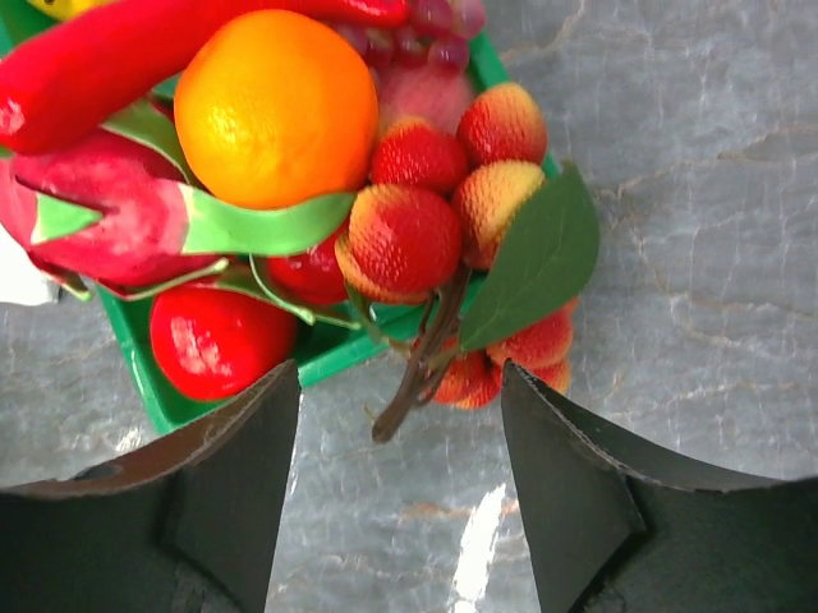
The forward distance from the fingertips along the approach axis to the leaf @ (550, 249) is 1.7 in.
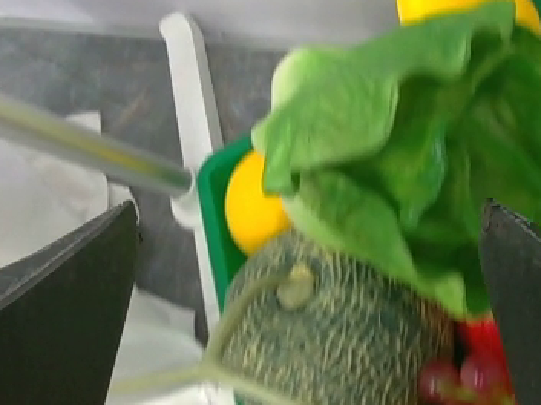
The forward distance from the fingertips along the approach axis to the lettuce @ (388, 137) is 1.6 in.
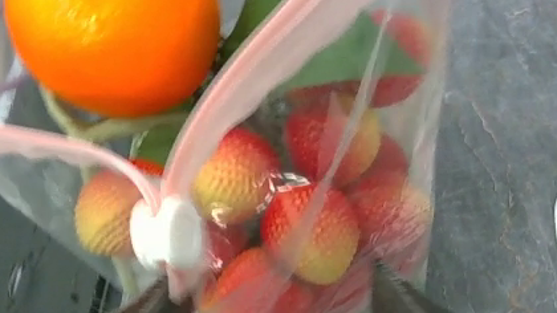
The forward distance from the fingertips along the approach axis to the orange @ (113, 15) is 2.9 in.
